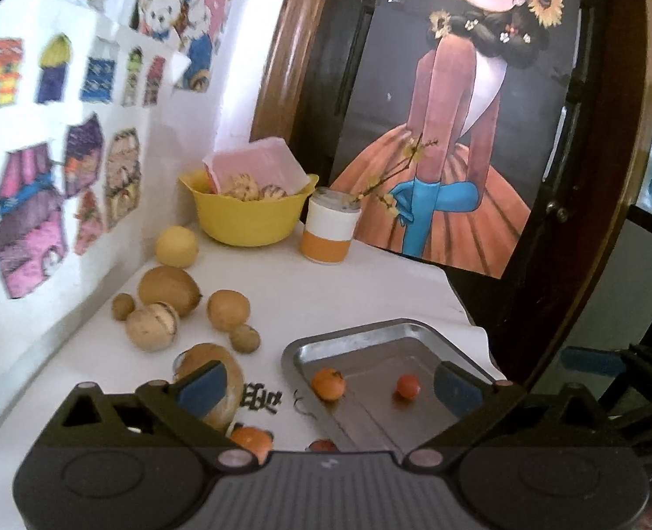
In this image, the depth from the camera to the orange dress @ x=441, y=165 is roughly 79.0 centimetres.
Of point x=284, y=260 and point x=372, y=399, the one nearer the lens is point x=372, y=399.
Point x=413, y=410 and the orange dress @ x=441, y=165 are 68.7 centimetres apart.
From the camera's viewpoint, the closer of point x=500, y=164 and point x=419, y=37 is point x=419, y=37.
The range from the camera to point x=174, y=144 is 40.6 centimetres.
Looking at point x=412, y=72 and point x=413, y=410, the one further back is point x=412, y=72.
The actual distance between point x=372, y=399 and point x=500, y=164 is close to 77.6 centimetres.
